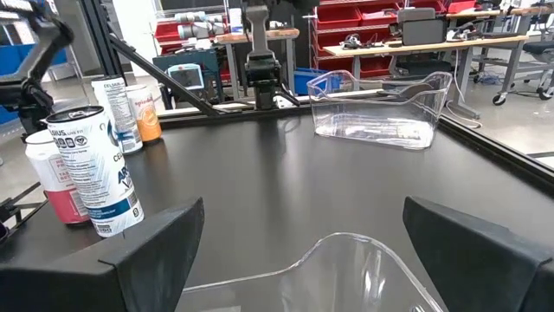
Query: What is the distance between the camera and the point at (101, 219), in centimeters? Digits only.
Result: 33.9
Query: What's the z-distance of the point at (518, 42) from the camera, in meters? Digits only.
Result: 1.712
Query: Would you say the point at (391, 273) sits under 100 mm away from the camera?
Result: no
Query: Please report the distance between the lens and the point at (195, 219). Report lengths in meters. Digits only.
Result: 0.097
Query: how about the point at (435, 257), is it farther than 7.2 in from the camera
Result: no
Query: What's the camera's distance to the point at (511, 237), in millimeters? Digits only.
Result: 72
